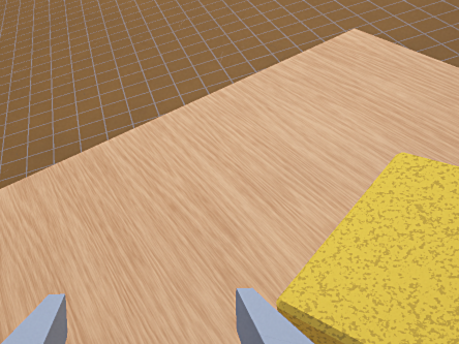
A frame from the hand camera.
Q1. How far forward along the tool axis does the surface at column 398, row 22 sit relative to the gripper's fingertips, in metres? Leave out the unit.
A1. 0.223

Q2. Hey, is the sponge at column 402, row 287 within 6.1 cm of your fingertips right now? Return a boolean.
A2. false

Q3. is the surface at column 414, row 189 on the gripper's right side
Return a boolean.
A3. true

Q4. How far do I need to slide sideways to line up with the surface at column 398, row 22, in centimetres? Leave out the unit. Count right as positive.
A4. +18.0

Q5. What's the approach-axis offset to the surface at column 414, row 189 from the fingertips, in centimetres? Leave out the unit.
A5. 3.1

